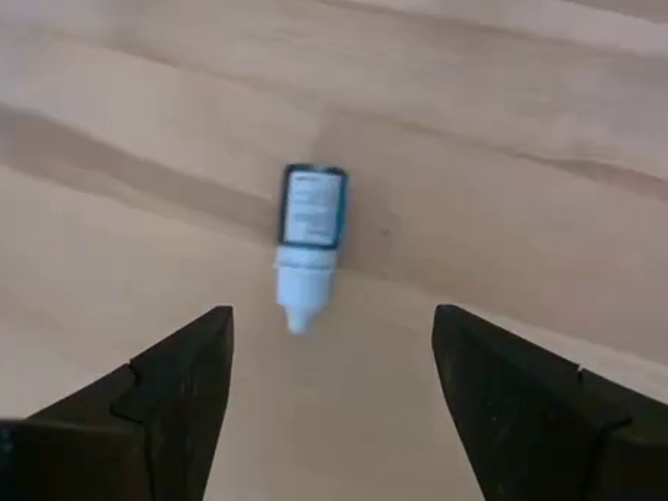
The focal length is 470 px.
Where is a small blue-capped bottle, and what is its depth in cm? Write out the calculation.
Pixel: (315, 190)
Endpoints: (303, 332), (317, 166)
Span in the image = √((317 − 303)² + (332 − 166)²) = 167 px
True span ≈ 4.9 cm
Depth = focal length × true span ÷ span in the image = 470 × 4.9 ÷ 167 = 13.8 cm
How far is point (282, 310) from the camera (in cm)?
15.3
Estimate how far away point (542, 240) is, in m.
0.143
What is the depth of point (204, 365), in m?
0.086
